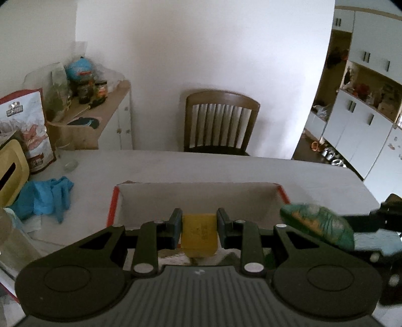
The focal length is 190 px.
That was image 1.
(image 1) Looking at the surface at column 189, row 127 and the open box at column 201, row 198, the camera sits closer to the open box at column 201, row 198.
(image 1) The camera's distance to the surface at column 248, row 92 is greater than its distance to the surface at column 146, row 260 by 1.034 m.
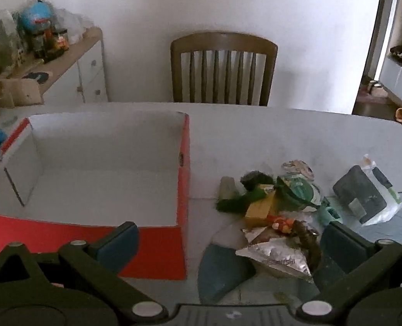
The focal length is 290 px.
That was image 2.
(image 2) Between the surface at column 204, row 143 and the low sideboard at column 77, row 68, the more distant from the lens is the low sideboard at column 77, row 68.
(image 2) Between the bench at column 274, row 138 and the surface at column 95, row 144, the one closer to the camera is the surface at column 95, row 144.
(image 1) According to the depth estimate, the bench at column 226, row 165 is 0.519 m from the camera.
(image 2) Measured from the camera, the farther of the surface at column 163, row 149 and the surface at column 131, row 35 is the surface at column 131, row 35.
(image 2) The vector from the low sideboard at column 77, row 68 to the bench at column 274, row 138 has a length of 0.758 m.
